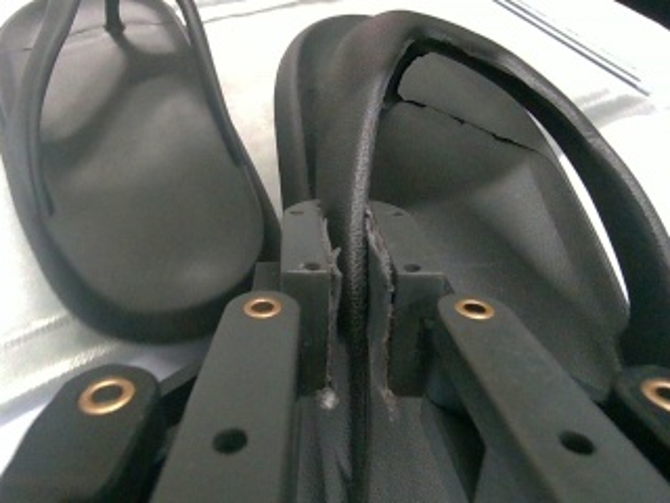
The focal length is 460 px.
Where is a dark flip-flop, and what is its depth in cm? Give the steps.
Pixel: (143, 206)
Opposite edges: (17, 207), (230, 124)
Apparent span = √((230 - 17)² + (207 - 124)²) = 229 px
Real span ≈ 9.4 cm
Depth = focal length × real span / apparent span = 460 × 9.4 / 229 = 18.9 cm
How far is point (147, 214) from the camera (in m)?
0.180
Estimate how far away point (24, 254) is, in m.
0.198
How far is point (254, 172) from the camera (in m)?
0.201
